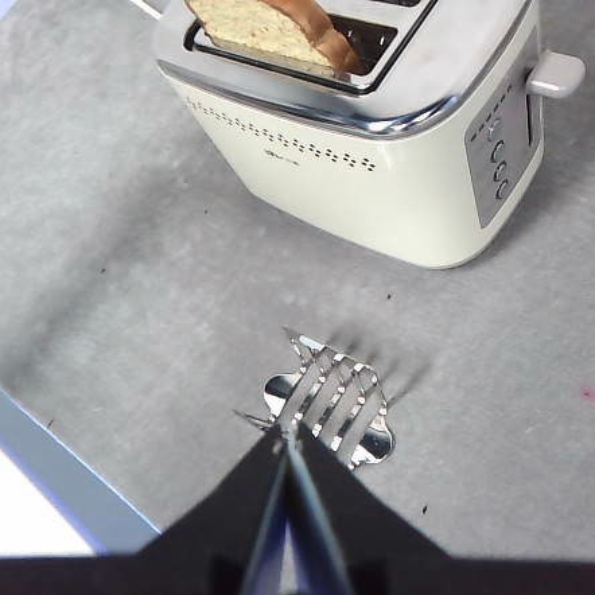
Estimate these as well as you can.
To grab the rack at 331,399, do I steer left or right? right
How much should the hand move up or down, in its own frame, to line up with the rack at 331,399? 15.2 cm down
